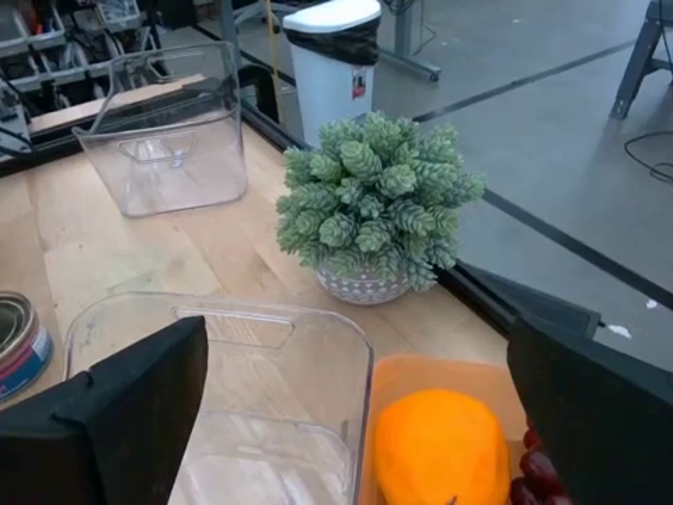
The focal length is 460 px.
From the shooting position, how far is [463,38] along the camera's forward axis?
132.64 inches

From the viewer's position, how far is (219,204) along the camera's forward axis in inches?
20.24

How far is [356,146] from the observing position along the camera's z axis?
309 millimetres

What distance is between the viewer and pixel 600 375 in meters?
0.078

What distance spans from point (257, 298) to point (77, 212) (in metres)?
0.274

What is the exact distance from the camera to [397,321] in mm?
374

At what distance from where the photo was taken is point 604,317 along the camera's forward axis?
56.32 inches

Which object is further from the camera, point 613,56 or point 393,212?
point 613,56

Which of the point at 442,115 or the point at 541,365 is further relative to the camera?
the point at 442,115

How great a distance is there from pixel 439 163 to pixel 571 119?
95.29 inches

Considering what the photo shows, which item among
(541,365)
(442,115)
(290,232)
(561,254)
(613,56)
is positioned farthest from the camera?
(613,56)

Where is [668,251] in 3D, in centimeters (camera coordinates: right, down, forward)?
(115.1, -0.2, 162.9)

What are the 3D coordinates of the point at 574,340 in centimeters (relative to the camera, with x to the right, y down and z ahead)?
(4.7, 1.7, 9.1)

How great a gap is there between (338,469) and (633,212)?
1.908 m

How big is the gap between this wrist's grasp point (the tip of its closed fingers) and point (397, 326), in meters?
0.269

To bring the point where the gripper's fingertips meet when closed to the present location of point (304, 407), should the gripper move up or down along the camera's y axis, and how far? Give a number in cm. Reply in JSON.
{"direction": "down", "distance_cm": 9.1}

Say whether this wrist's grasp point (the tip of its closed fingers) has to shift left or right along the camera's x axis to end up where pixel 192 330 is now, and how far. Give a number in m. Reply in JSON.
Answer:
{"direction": "left", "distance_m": 0.035}

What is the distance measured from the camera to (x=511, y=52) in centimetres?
310.3

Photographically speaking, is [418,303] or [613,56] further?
[613,56]

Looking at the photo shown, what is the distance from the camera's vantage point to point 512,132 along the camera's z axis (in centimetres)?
230.6

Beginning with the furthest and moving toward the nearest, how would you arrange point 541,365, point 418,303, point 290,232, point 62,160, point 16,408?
point 62,160, point 418,303, point 290,232, point 541,365, point 16,408

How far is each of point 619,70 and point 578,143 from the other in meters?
0.981

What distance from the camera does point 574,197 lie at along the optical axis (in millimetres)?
1890

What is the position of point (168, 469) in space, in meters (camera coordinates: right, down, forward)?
(-0.032, 0.041, 0.083)

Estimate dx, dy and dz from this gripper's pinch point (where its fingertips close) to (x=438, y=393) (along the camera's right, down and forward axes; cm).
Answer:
(5.2, 5.9, 14.7)

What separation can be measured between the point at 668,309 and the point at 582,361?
1.681 m

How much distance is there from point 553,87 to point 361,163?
2.796 metres
